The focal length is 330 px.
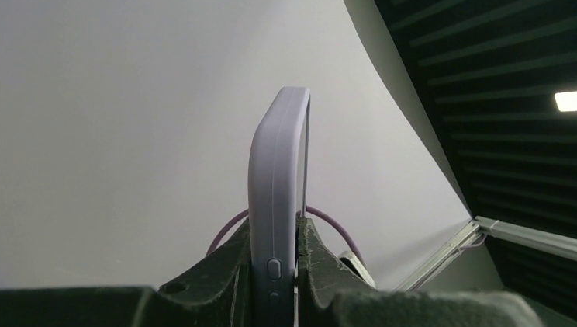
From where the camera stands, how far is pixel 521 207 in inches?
105.71

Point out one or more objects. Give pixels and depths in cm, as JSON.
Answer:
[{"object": "pale lavender phone case", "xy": [274, 179], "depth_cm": 8.2}]

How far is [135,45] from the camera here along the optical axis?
0.653 meters

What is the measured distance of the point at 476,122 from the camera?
2.621 meters

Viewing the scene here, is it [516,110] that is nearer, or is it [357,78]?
[357,78]

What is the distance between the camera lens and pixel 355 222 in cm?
79.8

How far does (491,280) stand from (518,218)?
26.18 inches

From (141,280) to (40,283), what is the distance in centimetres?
17.3

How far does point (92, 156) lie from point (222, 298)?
675 mm

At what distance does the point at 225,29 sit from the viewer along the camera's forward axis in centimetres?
70.1

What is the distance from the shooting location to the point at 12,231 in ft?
1.976

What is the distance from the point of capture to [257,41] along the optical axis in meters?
0.721

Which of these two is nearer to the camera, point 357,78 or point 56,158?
point 56,158

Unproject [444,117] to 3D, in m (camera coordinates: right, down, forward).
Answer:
(1.346, -0.393, 2.823)

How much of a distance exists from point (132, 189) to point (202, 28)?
0.353 metres

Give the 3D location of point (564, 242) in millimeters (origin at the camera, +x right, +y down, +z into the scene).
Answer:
(596, 170, 691)

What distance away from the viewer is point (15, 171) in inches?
23.67

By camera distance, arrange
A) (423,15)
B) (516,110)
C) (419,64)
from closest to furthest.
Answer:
1. (516,110)
2. (423,15)
3. (419,64)
